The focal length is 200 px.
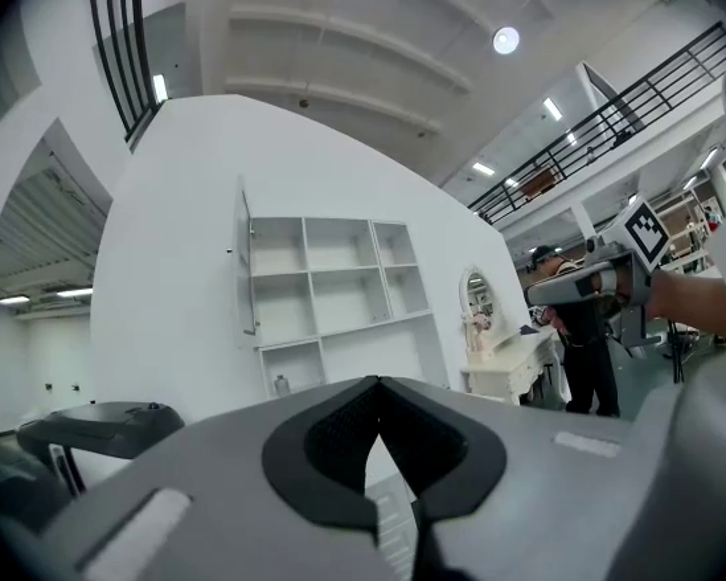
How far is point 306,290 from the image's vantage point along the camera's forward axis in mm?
1102

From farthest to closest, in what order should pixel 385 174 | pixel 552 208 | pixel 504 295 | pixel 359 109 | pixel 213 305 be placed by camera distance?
pixel 359 109 → pixel 552 208 → pixel 504 295 → pixel 385 174 → pixel 213 305

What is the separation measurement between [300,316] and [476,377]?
132.7cm

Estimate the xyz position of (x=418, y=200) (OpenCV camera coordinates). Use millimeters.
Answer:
(521, -858, 1748)

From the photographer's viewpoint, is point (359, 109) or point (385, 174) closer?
point (385, 174)

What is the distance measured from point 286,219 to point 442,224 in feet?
4.764

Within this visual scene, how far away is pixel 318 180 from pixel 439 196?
50.73 inches

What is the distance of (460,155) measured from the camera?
4.207 m

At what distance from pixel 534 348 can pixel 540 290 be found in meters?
1.666

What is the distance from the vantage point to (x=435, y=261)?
1.621 m

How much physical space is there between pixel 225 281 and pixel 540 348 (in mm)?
2338

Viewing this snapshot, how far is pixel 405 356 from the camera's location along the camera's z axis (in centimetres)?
128.4

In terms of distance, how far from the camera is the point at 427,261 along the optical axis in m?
1.583

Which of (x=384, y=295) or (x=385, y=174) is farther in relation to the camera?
(x=385, y=174)

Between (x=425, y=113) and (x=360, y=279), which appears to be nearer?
(x=360, y=279)

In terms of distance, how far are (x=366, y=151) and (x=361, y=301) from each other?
1.448m

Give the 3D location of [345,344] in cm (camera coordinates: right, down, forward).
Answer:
(-10.3, 32.1, 115.7)

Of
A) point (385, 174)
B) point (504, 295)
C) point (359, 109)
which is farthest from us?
point (359, 109)

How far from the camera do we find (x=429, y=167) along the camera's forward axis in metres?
4.765

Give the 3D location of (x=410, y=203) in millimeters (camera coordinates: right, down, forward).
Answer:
(428, -799, 1693)

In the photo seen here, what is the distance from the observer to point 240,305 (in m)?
0.576

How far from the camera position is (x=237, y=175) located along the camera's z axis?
1139 millimetres

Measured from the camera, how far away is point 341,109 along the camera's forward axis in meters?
3.300
